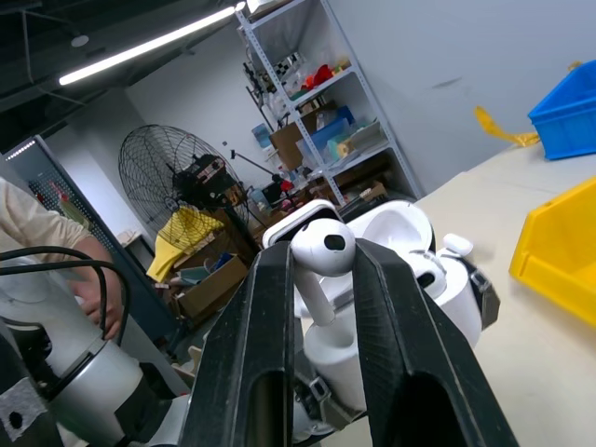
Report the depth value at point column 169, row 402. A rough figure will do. 31 cm.
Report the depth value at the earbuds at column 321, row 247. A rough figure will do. 10 cm.
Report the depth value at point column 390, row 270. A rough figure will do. 8 cm.
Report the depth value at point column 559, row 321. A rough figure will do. 32 cm.
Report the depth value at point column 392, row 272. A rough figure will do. 8 cm.
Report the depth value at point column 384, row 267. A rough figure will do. 8 cm.
